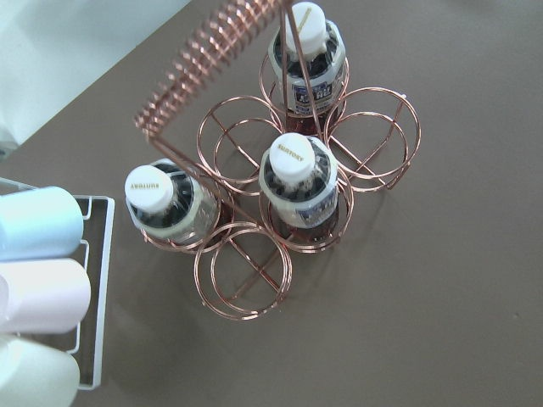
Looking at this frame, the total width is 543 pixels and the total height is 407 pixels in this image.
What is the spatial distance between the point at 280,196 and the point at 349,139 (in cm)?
22.1

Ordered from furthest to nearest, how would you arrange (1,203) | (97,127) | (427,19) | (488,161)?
(97,127) > (427,19) > (488,161) > (1,203)

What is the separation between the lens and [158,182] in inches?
10.92

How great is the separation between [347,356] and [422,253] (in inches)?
5.65

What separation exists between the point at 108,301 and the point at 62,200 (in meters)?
0.150

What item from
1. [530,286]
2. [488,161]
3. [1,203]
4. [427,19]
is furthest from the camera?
[427,19]

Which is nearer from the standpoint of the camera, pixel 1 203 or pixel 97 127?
pixel 1 203

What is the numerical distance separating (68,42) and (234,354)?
59.4cm

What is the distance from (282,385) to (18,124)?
0.604m

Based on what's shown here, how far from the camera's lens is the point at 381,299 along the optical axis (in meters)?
0.448

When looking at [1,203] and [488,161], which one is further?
[488,161]

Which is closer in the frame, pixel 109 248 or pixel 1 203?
pixel 1 203

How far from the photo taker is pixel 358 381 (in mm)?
438

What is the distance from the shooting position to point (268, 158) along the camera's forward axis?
280 mm

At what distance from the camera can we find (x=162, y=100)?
0.550ft

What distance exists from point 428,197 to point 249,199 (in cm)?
21.3

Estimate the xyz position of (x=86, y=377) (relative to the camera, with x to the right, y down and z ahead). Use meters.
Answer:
(-0.225, 0.209, 0.478)

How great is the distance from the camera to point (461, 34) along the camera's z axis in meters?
0.485

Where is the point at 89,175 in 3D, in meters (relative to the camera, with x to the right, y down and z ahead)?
(-0.242, -0.040, 0.525)

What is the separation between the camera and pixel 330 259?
463 millimetres

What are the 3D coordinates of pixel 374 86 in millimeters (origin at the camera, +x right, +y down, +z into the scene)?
(127, -149, 490)

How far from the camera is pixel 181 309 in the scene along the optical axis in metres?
0.479

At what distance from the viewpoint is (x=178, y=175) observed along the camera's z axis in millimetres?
313
